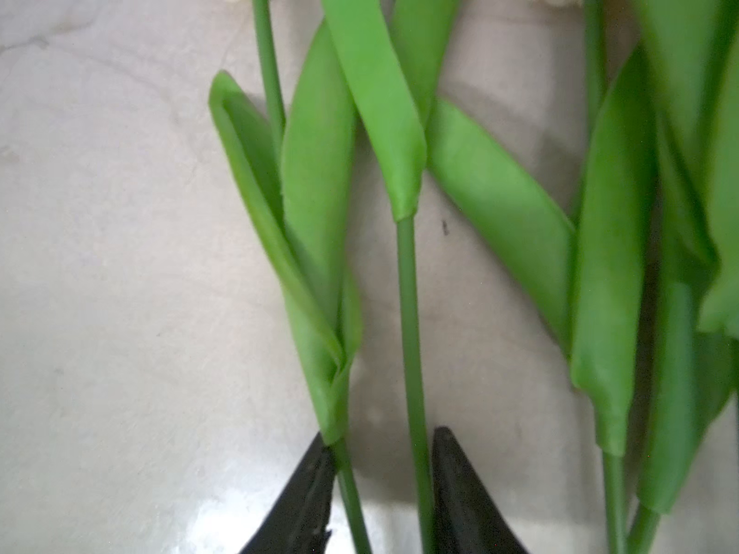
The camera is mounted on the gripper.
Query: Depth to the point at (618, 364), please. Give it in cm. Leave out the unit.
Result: 7.6
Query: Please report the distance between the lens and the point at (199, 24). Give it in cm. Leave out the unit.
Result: 10.8
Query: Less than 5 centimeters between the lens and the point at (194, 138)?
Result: no
